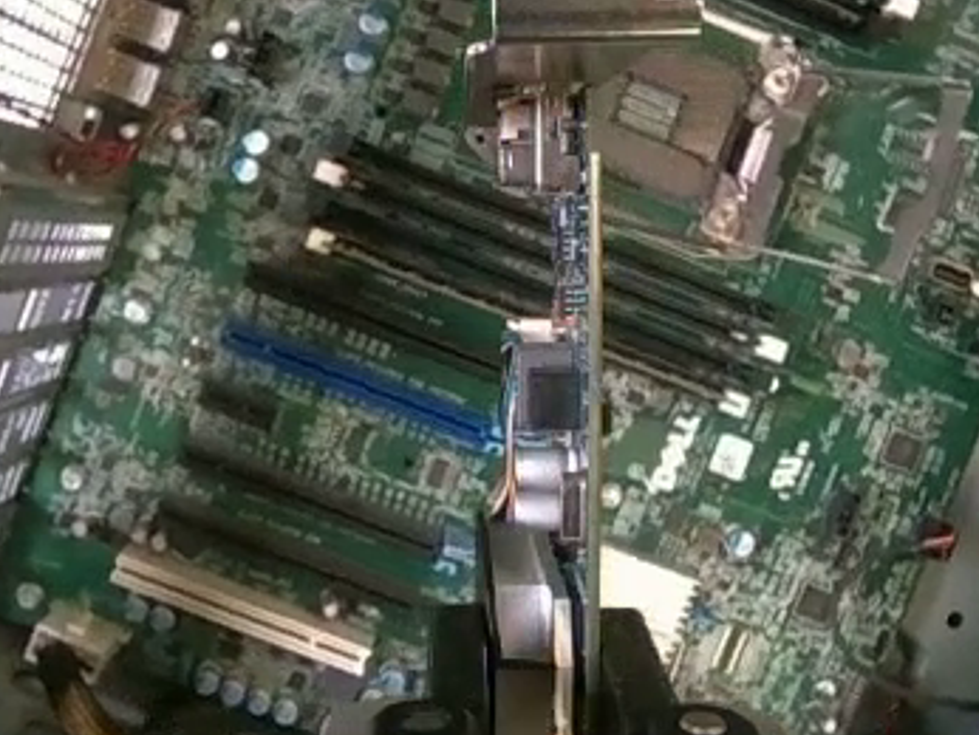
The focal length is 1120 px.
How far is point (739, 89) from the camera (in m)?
0.35
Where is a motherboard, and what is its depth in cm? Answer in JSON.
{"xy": [841, 173], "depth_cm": 35.9}
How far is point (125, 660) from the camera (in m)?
0.36
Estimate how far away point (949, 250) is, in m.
0.36
